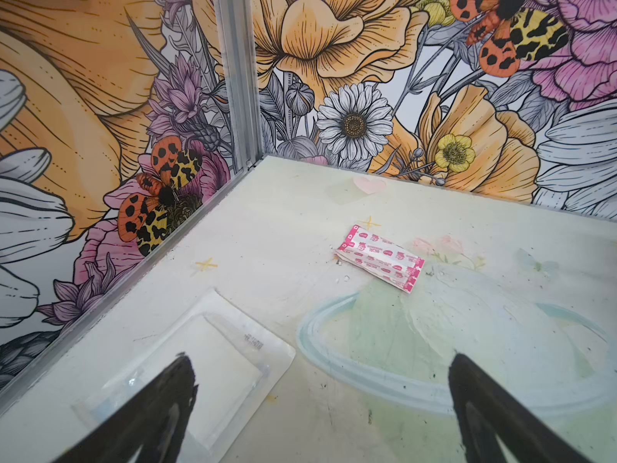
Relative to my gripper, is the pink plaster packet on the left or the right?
right
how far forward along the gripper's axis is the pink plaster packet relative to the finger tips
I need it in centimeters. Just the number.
19.1
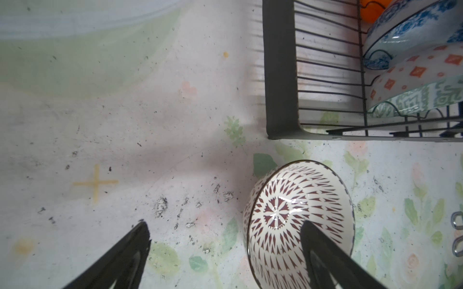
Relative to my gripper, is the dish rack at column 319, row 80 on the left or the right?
right
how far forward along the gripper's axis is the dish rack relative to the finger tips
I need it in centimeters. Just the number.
17.0
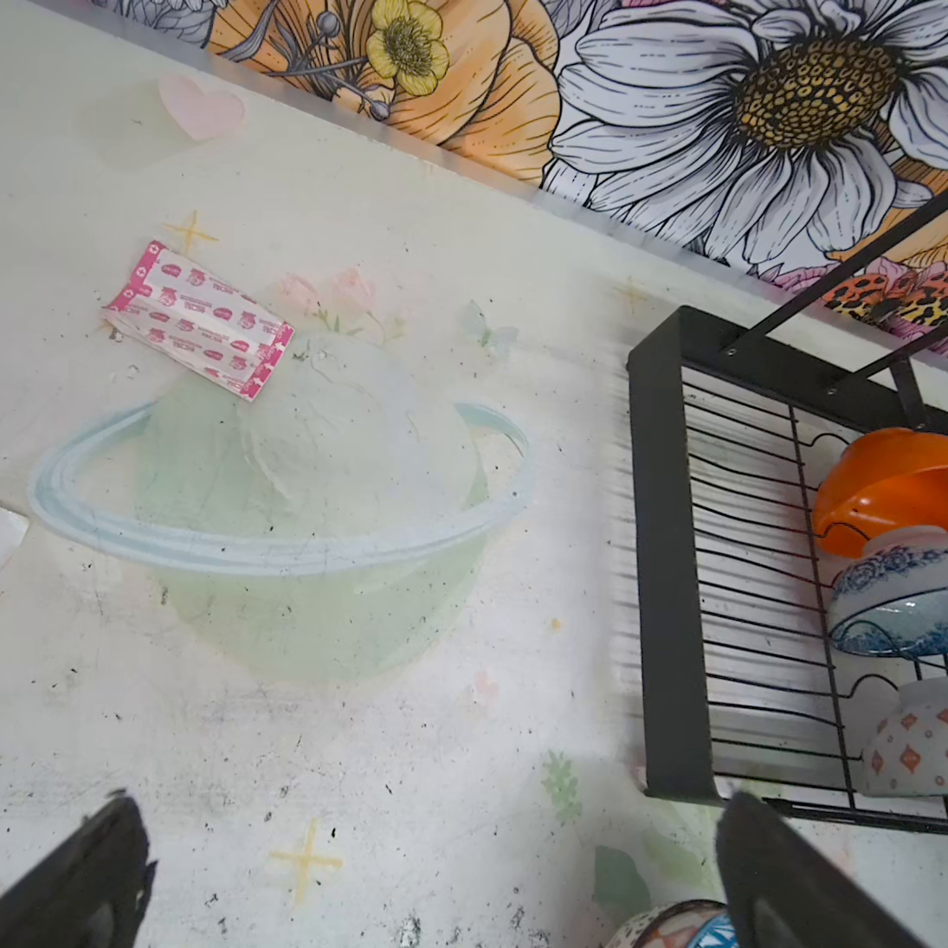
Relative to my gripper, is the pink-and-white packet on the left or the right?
left
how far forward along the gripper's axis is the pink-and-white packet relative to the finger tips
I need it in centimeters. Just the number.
27.8
